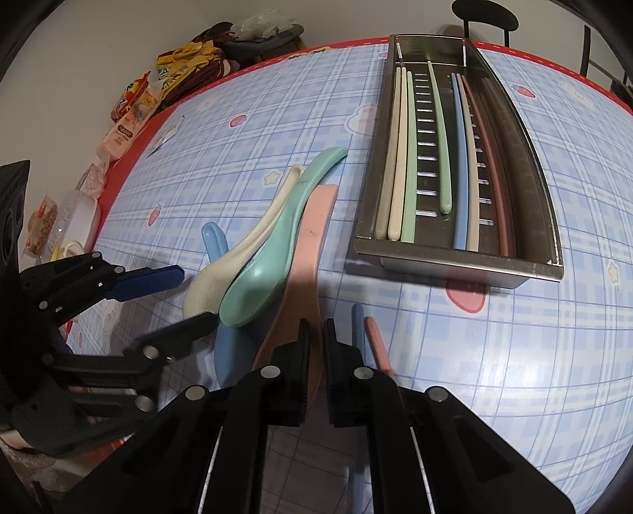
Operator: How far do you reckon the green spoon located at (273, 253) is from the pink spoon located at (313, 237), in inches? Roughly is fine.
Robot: ~1in.
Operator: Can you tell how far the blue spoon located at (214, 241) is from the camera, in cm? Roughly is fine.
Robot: ~18cm.
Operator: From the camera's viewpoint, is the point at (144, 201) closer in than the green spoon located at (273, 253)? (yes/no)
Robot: No.
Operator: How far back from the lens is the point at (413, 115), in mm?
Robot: ~166mm.
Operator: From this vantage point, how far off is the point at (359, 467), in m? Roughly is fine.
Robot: ~0.10m.
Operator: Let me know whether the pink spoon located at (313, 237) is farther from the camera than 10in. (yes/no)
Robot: No.
